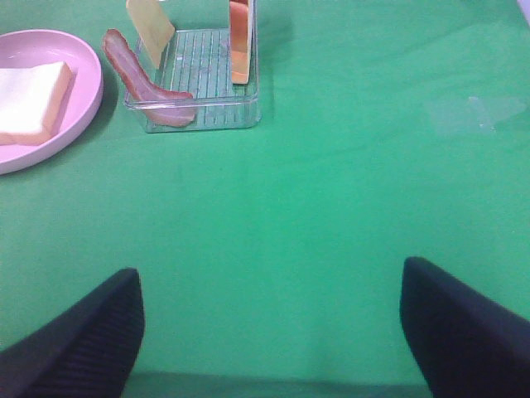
> If someone slid the bacon strip at column 124, row 61 farther out on the gripper's same side, would it move left or right as seen by the camera?
left
> Suppose the yellow cheese slice at column 151, row 22 moved straight down the image without any sideways drift. Would it end up in the right half of the frame?
no
> To keep a napkin apart from the bacon strip at column 124, row 61, which side of the photo, right or left, should it be placed on?
right
